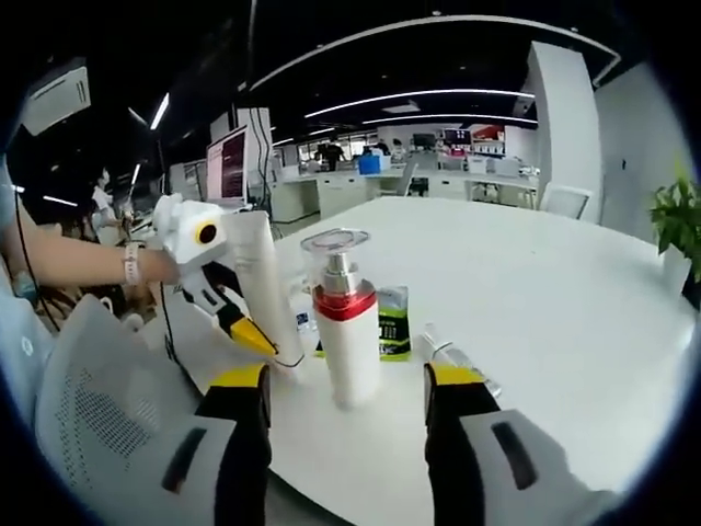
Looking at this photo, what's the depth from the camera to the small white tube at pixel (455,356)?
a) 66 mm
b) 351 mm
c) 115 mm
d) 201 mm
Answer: d)
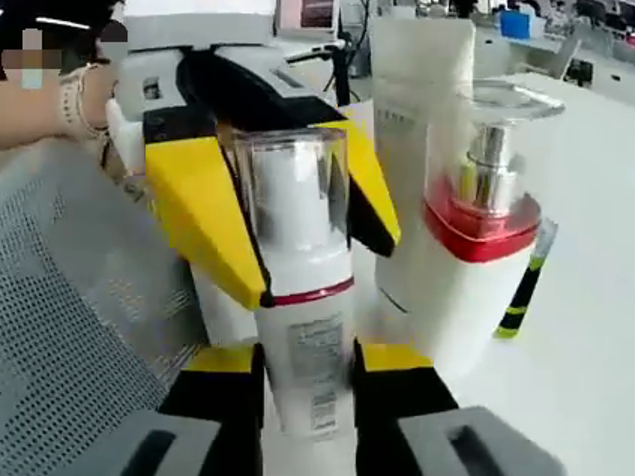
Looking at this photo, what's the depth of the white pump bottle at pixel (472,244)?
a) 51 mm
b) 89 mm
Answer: b)
